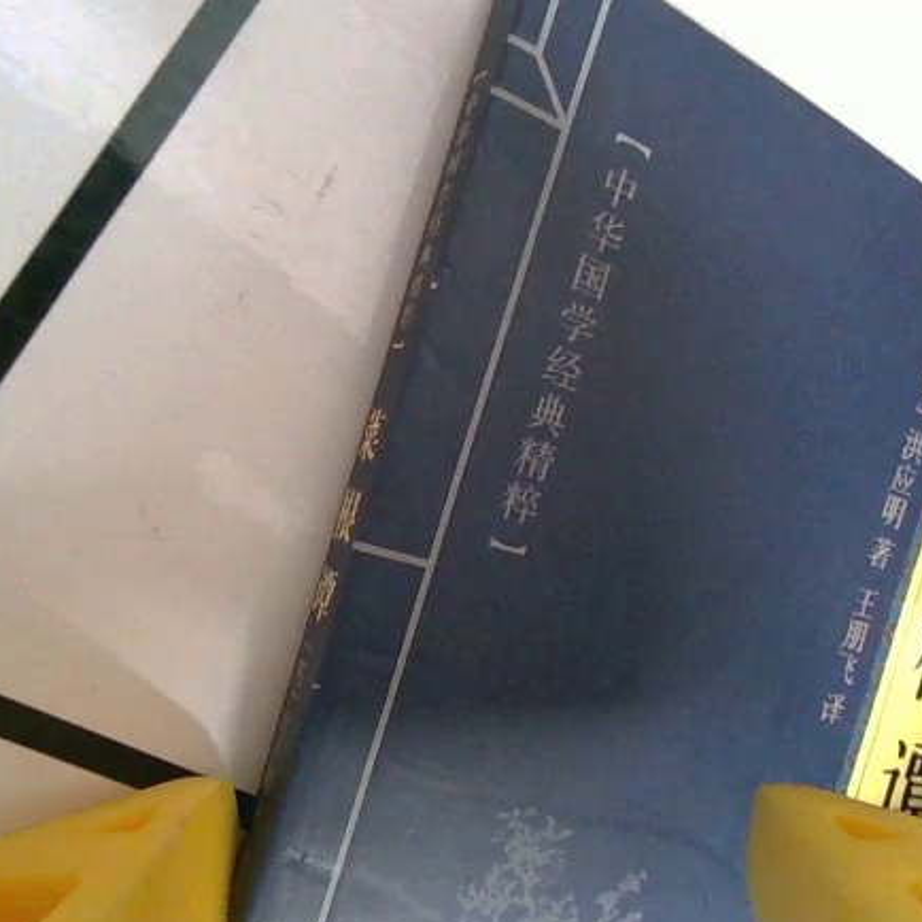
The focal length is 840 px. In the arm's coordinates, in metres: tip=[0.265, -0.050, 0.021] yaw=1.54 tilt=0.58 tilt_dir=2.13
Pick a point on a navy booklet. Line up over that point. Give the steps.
Navy booklet: at (729, 423)
Going straight down, the gripper lands at: (490, 812)
Gap right in the image ≈ 0.034 m
Gap up in the image ≈ 0.043 m
Image right, in the arm's axes = (cos(yaw), sin(yaw)) = (cos(1.54), sin(1.54)) = (0.031, 1.000)
Image up, in the arm's axes = (-sin(yaw), cos(yaw)) = (-1.000, 0.031)
Move = gap right × image right + gap up × image up = 0.034 × (0.031, 1.000) + 0.043 × (-1.000, 0.031) = (-0.042, 0.035) m
Target = tip + move = (0.265, -0.050) + (-0.042, 0.035) = (0.223, -0.015) m
Distance to move = √((-0.042)² + 0.035²) = 0.055 m
Lined up already (within 0.02 m)? 0.055 ≥ 0.02, so no
